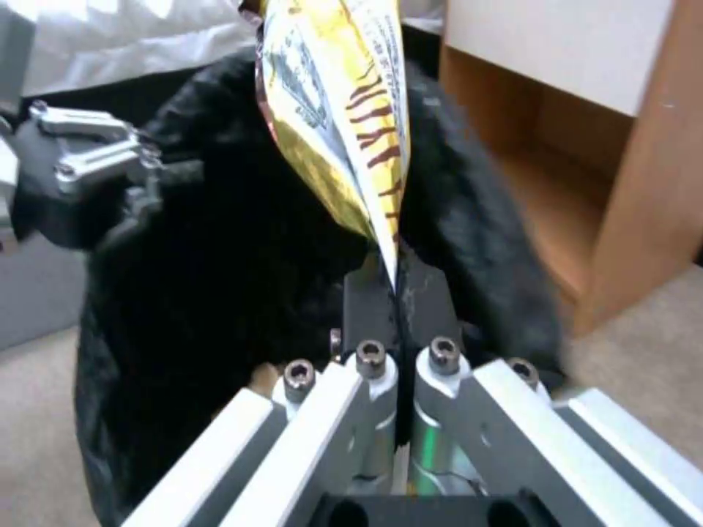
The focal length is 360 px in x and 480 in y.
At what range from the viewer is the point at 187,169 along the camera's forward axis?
24.2 cm

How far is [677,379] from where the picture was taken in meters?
0.521

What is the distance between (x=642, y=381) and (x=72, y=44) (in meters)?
0.885

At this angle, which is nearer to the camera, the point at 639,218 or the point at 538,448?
the point at 538,448

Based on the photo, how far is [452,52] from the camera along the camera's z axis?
70.5cm

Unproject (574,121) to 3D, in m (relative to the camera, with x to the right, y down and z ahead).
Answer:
(0.513, -0.247, 0.817)

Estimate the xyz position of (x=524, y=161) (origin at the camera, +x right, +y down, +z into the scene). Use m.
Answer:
(0.403, -0.181, 0.830)

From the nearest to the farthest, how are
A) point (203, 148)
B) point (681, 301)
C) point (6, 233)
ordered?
point (6, 233) → point (203, 148) → point (681, 301)

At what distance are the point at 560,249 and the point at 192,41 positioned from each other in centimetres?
66.2

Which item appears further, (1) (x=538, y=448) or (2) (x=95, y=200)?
(2) (x=95, y=200)

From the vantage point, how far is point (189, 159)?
0.245 m

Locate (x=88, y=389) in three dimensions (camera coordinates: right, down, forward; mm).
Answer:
(-156, 56, 209)

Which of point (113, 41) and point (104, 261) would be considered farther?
point (113, 41)

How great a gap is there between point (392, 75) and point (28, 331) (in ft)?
2.627

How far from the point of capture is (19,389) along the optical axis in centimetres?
58.6

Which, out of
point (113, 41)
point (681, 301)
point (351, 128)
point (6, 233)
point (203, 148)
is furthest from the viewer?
point (681, 301)

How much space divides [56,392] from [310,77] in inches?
27.06

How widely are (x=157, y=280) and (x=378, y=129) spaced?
203 mm

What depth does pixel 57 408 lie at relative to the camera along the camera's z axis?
55.9 centimetres

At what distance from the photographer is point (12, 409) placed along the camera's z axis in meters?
0.562

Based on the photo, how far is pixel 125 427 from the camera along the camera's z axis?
22.2 cm

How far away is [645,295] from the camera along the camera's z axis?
2.043 feet

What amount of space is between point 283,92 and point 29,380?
28.69 inches
